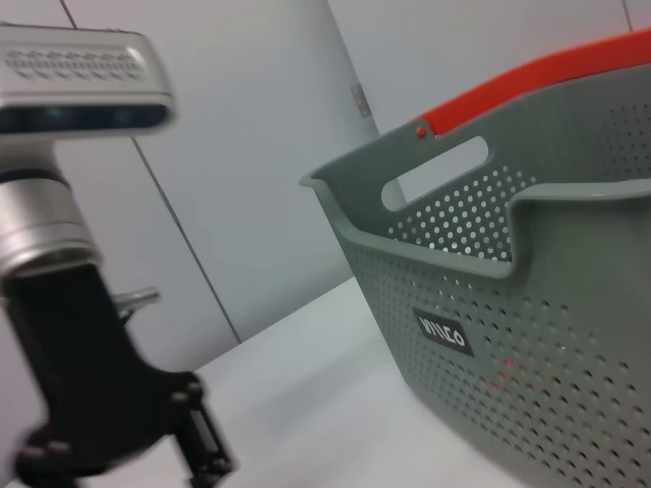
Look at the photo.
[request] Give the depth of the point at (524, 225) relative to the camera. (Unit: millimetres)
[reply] around 226 mm
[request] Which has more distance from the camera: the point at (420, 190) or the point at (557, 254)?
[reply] the point at (420, 190)
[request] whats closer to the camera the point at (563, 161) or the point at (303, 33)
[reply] the point at (563, 161)
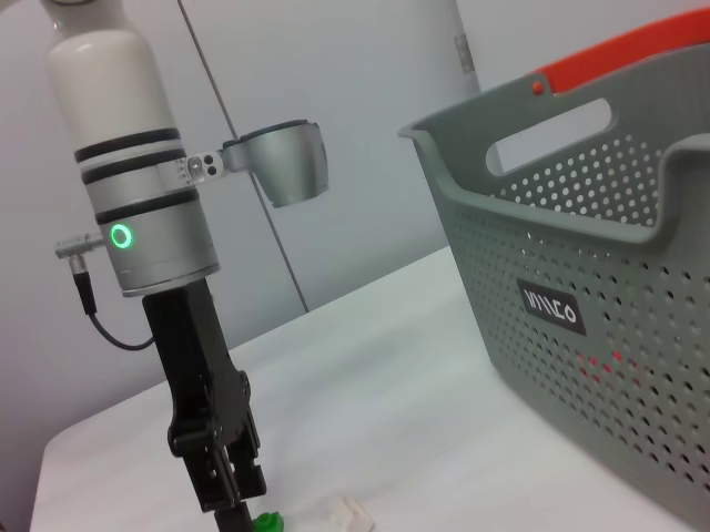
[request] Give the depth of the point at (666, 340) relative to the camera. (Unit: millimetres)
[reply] around 269 mm
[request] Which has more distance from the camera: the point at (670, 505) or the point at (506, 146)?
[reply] the point at (506, 146)
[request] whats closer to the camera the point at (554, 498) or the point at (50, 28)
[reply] the point at (554, 498)
